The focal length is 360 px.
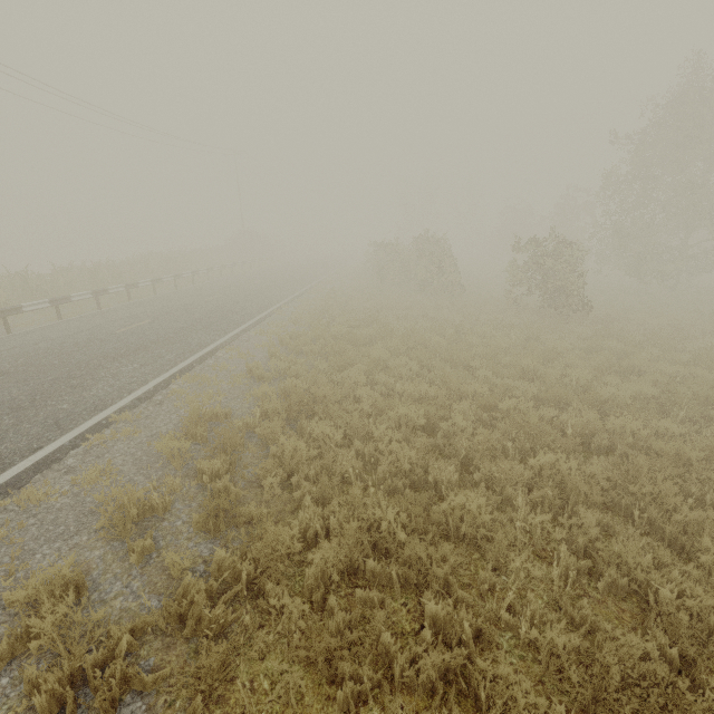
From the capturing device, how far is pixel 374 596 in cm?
370

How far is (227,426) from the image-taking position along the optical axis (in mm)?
6867

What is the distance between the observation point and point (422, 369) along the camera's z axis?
997 cm

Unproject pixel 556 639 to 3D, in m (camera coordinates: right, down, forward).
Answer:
(1.75, 2.48, 3.13)

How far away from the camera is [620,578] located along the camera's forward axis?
3967mm

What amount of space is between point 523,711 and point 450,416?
509 cm

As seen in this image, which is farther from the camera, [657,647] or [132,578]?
[132,578]

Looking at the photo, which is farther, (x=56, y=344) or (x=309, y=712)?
(x=56, y=344)

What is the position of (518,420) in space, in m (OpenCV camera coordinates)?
(2.83, 1.11, 6.26)

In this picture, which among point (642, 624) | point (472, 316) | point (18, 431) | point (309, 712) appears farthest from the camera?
point (472, 316)

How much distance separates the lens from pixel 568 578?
4051 millimetres

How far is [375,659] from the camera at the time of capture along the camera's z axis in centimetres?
334

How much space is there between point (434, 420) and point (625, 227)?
2082 cm

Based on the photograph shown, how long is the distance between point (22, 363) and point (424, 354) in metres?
10.5

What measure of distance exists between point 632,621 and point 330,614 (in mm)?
3112

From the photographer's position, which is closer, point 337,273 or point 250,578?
point 250,578

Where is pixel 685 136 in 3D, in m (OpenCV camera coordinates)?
(15.03, -10.08, 16.33)

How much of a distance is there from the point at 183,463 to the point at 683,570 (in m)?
6.62

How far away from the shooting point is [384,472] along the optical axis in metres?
5.45

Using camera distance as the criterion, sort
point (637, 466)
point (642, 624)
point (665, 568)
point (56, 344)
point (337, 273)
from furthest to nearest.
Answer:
point (337, 273) → point (56, 344) → point (637, 466) → point (665, 568) → point (642, 624)

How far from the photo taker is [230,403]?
7793mm
